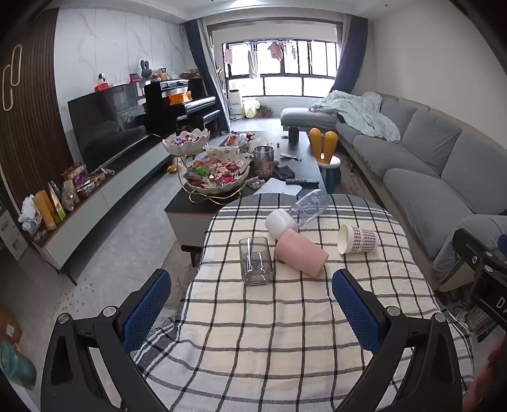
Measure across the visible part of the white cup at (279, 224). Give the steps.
Actual size ≈ 6.6 cm
Endpoints: (269, 232), (291, 215)
Size in pixels = √((291 - 269)² + (232 - 215)²) = 28 px
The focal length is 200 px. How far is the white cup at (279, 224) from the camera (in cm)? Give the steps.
Depth = focal length × actual size / size in pixels = 200 × 6.6 / 28 = 47.1 cm
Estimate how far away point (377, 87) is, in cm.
224.1
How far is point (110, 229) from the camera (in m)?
1.33
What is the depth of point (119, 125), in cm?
155.2
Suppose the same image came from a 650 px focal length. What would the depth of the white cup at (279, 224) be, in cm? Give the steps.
Depth = focal length × actual size / size in pixels = 650 × 6.6 / 28 = 153.2 cm
